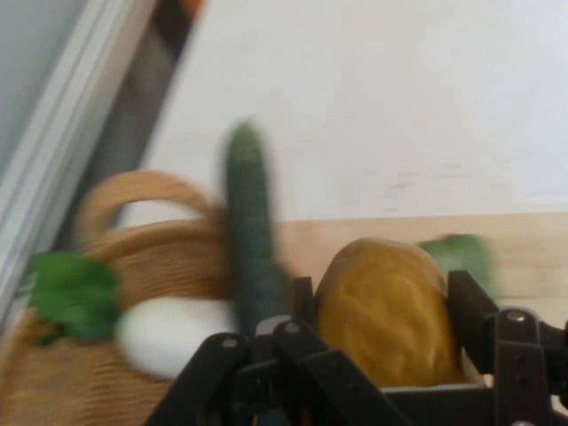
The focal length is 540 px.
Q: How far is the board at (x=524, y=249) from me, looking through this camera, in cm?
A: 46 cm
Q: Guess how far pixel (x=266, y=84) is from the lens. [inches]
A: 24 in
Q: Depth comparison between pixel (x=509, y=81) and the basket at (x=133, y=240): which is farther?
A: Pixel (x=509, y=81)
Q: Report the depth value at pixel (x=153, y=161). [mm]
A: 588 mm
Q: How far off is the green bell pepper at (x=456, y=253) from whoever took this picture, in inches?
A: 15 in
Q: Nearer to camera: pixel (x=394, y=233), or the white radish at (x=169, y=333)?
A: The white radish at (x=169, y=333)
